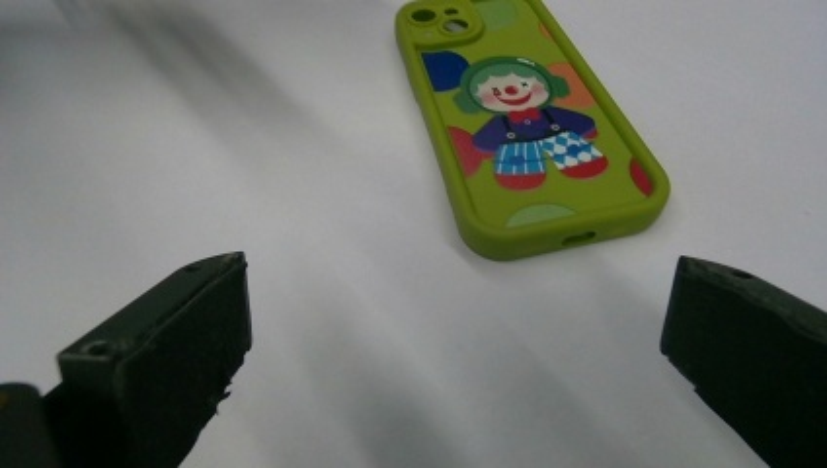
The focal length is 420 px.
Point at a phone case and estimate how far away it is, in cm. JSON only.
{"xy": [554, 176], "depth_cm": 15.2}
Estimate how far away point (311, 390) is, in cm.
12.6
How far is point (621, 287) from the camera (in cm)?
13.7
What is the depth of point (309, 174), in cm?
17.3
